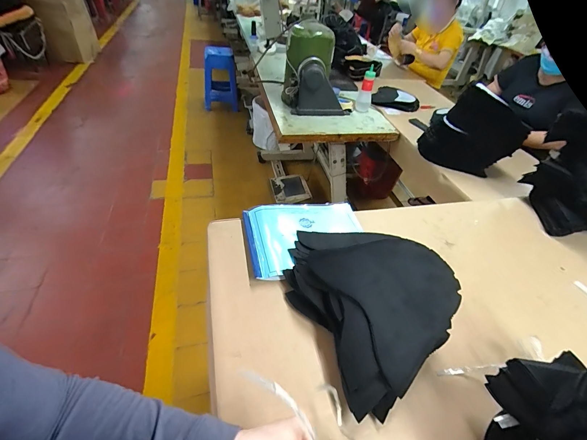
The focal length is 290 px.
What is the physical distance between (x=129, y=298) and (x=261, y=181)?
3.618 feet

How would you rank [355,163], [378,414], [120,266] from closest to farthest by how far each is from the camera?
[378,414] < [120,266] < [355,163]

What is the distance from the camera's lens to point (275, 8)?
1.791m

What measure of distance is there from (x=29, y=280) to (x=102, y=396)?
131.8 centimetres

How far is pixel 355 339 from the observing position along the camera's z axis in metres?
0.490

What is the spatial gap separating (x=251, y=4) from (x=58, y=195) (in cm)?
200.5

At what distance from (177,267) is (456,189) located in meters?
1.314

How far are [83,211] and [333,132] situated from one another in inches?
59.74

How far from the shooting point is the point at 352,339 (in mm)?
490

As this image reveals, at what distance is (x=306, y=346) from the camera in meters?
0.526

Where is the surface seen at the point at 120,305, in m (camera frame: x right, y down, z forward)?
(-0.757, 0.373, 1.275)

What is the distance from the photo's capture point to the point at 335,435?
438mm

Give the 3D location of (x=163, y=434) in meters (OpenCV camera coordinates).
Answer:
(-0.139, 0.231, 0.314)

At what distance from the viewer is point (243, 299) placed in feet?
1.920

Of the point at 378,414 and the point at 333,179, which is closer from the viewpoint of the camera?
the point at 378,414

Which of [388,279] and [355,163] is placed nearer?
[388,279]

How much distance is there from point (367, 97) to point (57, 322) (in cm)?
160.5

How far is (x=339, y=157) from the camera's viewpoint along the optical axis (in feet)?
4.623

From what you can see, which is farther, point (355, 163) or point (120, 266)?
point (355, 163)

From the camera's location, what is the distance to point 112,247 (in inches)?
62.90

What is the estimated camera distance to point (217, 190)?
6.329ft

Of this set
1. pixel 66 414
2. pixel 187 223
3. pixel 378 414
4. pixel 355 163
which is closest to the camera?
pixel 66 414

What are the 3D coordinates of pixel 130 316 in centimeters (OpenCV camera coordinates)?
(-69.7, 41.5, 125.0)
